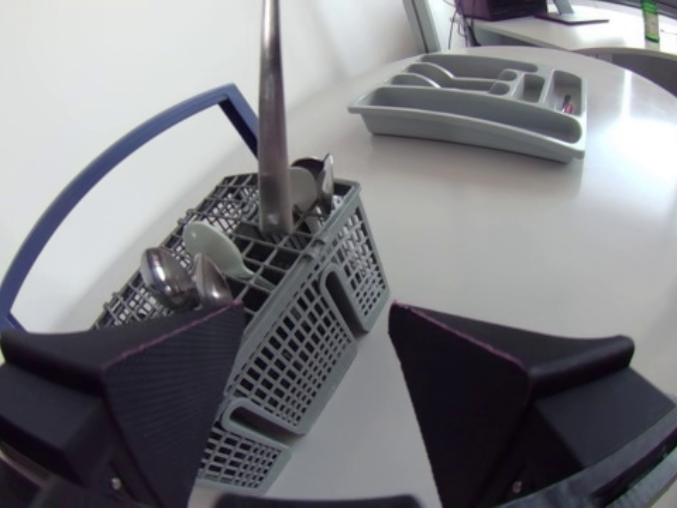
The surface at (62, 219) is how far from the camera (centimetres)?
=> approximately 11.5 centimeters
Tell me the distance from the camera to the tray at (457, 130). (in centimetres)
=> approximately 38.2 centimeters
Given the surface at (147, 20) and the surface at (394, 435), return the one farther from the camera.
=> the surface at (147, 20)
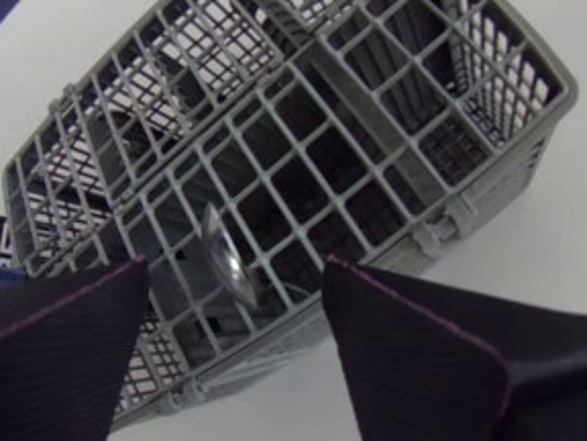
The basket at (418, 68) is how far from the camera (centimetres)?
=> approximately 14.3 centimeters
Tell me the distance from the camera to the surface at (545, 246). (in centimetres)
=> approximately 21.4 centimeters
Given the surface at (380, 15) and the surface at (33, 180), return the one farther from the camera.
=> the surface at (33, 180)
